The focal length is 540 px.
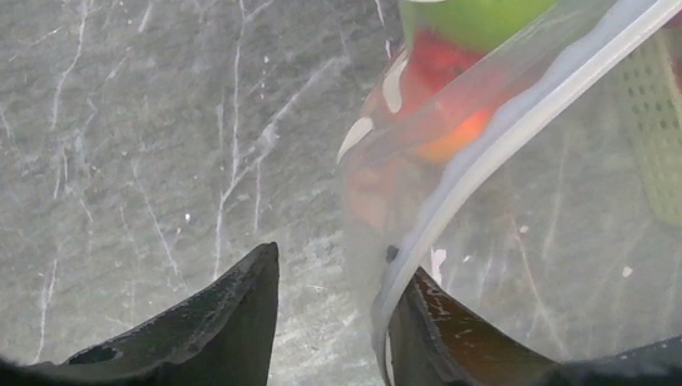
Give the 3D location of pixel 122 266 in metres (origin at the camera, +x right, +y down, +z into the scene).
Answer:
(-0.179, 0.060, 0.447)

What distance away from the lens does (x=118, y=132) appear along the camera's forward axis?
0.44 meters

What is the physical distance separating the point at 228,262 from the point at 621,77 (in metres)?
0.37

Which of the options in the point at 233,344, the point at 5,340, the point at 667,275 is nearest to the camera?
the point at 233,344

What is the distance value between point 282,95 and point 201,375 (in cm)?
38.7

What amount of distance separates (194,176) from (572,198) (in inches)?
12.85

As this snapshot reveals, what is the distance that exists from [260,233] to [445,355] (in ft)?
1.27

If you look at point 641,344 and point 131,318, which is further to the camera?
point 641,344

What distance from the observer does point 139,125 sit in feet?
1.45

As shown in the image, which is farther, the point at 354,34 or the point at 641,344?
the point at 641,344

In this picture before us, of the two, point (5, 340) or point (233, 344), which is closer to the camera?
point (233, 344)

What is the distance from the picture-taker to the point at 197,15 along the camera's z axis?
0.44m

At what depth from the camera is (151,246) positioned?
0.45 meters

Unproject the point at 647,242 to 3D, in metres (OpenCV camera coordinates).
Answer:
(0.279, 0.045, 0.483)

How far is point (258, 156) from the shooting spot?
45.0cm

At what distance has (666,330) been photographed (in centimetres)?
49.0

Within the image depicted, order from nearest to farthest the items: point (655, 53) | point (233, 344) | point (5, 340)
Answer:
point (233, 344), point (655, 53), point (5, 340)

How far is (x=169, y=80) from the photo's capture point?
0.44 m

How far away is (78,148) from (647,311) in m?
0.52

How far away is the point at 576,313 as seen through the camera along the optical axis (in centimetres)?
48.1

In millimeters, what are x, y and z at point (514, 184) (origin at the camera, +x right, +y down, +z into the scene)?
(152, -7, 469)

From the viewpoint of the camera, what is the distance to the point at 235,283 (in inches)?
4.44

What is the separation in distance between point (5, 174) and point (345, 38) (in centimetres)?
29.4
